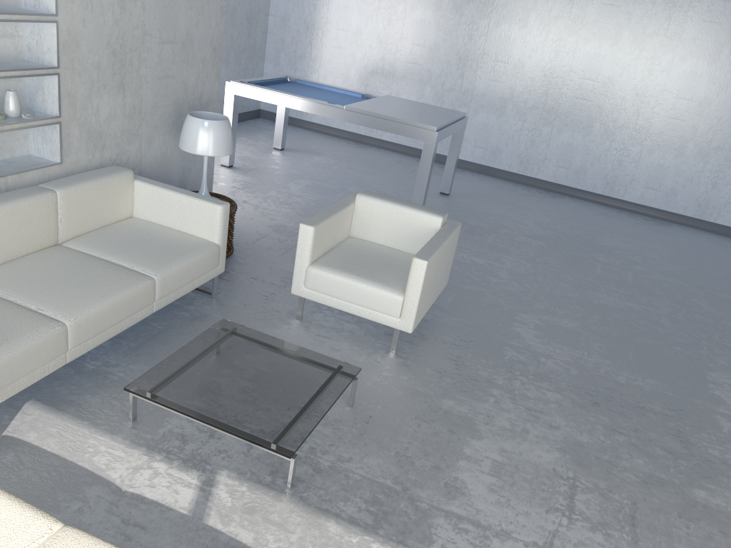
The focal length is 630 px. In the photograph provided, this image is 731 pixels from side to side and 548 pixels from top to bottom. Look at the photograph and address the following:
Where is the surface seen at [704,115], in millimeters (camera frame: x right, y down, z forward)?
(3596, -1675, 6707)

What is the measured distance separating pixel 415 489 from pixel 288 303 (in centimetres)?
162

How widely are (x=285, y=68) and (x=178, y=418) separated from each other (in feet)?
21.0

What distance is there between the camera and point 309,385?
2809 millimetres

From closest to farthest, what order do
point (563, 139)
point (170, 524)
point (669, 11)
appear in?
point (170, 524) < point (669, 11) < point (563, 139)

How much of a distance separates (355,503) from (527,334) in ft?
6.47

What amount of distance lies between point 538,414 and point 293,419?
1.36 meters

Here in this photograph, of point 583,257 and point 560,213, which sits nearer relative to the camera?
point 583,257

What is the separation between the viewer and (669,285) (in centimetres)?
528

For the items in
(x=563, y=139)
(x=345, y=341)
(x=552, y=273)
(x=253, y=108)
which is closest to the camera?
(x=345, y=341)

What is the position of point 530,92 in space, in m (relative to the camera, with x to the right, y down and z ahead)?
(1.89, -2.08, 7.26)

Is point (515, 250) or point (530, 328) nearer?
point (530, 328)

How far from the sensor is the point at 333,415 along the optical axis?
9.69 ft

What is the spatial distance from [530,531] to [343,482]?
0.76 m

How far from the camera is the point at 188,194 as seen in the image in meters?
3.62

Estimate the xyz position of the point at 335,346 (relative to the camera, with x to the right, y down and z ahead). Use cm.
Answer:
(-16, 40, 352)

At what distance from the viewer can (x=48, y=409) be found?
267 centimetres

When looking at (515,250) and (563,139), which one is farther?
(563,139)

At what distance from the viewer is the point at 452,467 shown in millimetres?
2763

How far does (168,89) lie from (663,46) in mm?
5210

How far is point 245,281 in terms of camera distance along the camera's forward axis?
160 inches

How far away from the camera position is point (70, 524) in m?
2.17

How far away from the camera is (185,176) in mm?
4560
